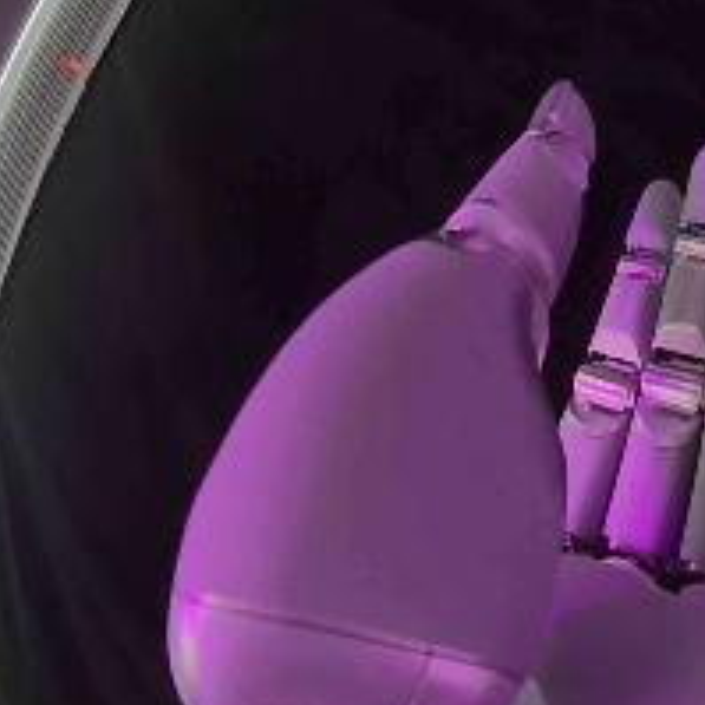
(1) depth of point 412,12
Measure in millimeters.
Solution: 694 mm, roughly.
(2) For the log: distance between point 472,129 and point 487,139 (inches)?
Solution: Looks like 1.0 in.
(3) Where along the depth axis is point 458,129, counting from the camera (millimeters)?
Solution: Point 458,129 sits about 619 mm away.
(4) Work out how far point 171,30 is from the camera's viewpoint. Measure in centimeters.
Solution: It's roughly 101.2 cm from the lens.
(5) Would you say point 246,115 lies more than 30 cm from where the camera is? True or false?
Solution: True
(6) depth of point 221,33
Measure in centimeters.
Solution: Estimated at 91.3 cm.
